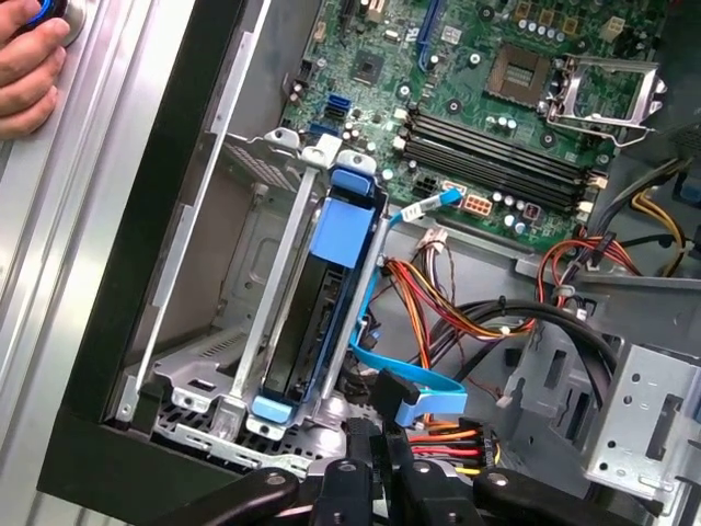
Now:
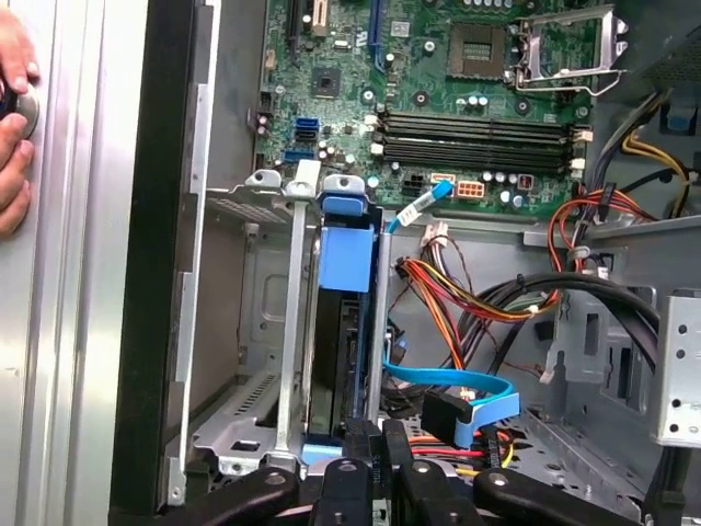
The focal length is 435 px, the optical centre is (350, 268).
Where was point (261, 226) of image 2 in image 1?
[270, 189]
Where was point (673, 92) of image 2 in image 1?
[692, 162]
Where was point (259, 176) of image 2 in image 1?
[278, 134]
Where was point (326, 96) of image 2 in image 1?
[364, 81]
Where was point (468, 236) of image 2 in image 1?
[464, 249]
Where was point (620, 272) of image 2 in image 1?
[598, 318]
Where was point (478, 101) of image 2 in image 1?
[507, 123]
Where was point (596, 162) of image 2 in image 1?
[603, 210]
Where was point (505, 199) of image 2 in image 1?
[508, 223]
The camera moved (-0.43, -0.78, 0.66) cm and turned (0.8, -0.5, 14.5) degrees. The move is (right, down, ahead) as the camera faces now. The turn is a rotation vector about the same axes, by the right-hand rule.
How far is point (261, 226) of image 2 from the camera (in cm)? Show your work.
Match in image 1: (270, 189)
Lens distortion: small
Corrected for the turn = (270, 189) rotated by (-0.8, 0.5, -14.5) degrees = (258, 217)
Shift in y = 217 − 226 = -9 px, too small to triangulate
Estimated depth ≈ 33.8 cm
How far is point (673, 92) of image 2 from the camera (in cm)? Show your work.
Match in image 1: (692, 162)
Lens distortion: small
Corrected for the turn = (692, 162) rotated by (-0.8, 0.5, -14.5) degrees = (660, 85)
Shift in x = 660 − 673 = -13 px
Pixels from centre = 660 − 350 = 310 px
Depth = (focal length × move right − pixels from centre × move ahead) ÷ shift = (435 × (-0.43) − 310 × 0.66) ÷ (-13) = (-187.05 − 204.6) ÷ (-13) = -391.65 ÷ (-13) = 30.1 cm
